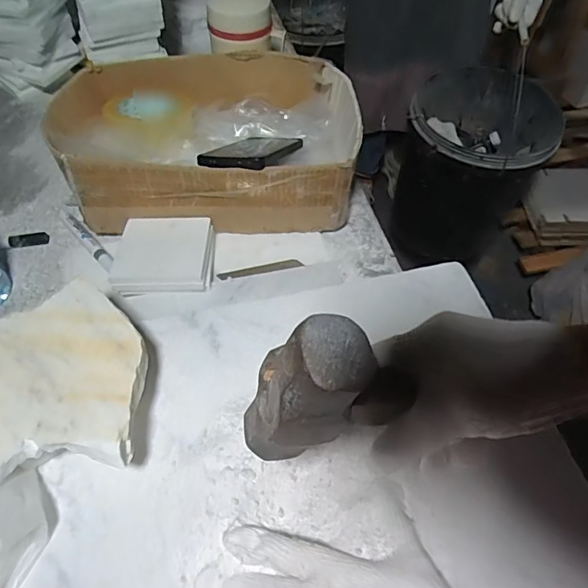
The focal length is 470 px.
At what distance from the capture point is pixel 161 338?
0.458 meters

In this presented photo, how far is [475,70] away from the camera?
3.676 feet

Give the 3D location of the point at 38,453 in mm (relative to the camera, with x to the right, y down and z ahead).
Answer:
(-190, 118, 350)

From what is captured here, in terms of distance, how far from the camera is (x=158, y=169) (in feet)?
1.667

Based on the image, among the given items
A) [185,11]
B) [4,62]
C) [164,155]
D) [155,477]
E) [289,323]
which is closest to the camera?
[155,477]

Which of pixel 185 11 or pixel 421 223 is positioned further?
pixel 421 223

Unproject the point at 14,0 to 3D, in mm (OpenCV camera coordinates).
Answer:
(-385, -405, 649)

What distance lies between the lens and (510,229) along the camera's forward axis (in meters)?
1.565

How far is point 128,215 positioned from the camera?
0.561 meters

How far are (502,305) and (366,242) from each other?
1.057 m

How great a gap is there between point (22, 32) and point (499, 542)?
2.775 ft

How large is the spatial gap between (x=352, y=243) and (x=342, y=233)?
21 mm

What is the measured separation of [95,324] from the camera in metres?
0.404

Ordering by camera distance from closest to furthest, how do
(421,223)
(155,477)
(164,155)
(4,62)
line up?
1. (155,477)
2. (164,155)
3. (4,62)
4. (421,223)

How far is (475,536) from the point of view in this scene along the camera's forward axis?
365 millimetres

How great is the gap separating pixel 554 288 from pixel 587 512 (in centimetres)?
114.4

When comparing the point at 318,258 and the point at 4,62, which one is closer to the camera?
the point at 318,258

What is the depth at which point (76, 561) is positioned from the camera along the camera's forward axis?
349mm

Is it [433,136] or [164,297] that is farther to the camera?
[433,136]

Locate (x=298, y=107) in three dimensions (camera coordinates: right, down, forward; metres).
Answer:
(0.006, -0.268, 0.676)

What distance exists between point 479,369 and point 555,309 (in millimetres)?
1232

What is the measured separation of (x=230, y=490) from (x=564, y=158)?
1.871 metres

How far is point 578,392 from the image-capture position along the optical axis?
23.2 cm
